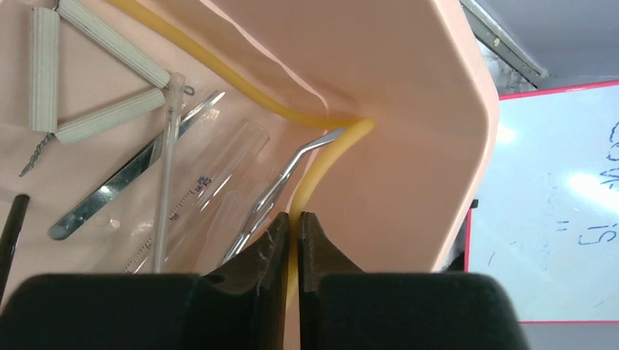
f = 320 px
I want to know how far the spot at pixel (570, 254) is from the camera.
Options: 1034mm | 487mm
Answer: 487mm
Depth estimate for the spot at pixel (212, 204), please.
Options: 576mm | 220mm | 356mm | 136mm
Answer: 220mm
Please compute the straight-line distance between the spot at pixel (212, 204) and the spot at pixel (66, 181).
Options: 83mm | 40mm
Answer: 83mm
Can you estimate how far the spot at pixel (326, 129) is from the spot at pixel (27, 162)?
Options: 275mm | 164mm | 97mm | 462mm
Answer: 164mm
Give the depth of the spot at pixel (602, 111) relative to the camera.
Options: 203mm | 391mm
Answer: 391mm
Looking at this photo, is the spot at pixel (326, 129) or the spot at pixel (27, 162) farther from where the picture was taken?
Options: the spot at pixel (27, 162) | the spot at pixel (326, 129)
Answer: the spot at pixel (326, 129)
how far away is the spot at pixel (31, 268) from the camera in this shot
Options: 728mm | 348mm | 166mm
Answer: 166mm
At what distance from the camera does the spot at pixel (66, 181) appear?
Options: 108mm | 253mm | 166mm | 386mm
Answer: 166mm
